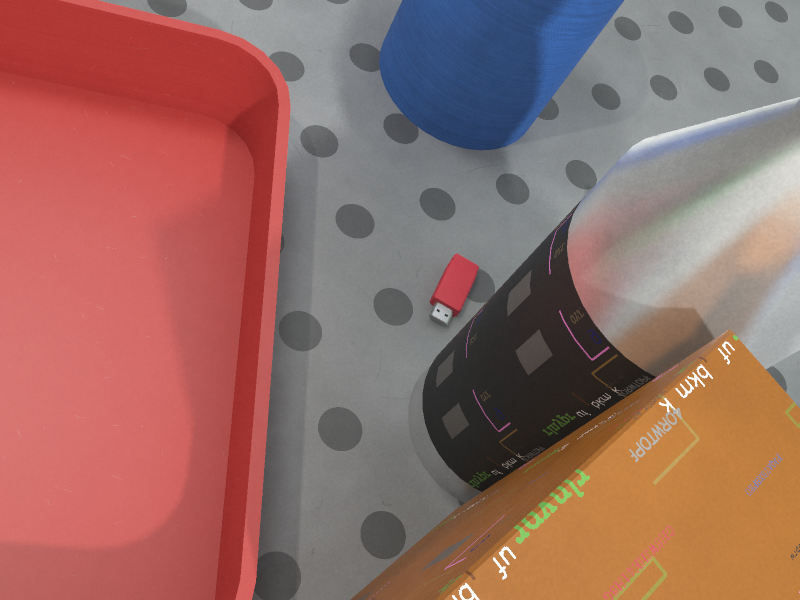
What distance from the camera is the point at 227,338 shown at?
0.316 metres

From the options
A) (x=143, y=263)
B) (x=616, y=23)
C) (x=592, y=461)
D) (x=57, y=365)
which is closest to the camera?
(x=592, y=461)

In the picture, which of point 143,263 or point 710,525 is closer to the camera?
point 710,525

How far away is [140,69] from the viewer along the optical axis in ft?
1.092

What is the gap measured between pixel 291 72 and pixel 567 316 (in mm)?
206

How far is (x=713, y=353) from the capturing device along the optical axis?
0.607ft

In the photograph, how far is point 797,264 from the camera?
0.629 ft

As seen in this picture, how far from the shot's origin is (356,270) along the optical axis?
13.80 inches

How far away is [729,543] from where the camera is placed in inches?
6.50

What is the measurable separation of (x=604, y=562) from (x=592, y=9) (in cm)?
23.5

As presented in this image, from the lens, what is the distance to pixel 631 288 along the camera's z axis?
20.8cm

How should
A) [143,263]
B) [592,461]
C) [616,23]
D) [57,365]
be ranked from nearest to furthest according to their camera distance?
[592,461] → [57,365] → [143,263] → [616,23]

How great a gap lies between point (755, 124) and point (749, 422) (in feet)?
0.210

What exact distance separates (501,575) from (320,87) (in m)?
0.280

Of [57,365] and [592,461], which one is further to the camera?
[57,365]

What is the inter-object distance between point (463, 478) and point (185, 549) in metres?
0.094

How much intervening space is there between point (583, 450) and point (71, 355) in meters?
0.183

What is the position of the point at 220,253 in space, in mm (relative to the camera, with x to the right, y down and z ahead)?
(-66, -17, 330)

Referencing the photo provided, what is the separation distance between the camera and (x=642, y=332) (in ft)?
0.696

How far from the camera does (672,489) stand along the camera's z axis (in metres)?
0.166

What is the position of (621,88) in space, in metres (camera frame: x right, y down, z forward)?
(0.112, -0.107, 0.453)

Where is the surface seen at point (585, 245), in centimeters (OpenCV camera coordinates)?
(4.6, -1.3, 22.1)
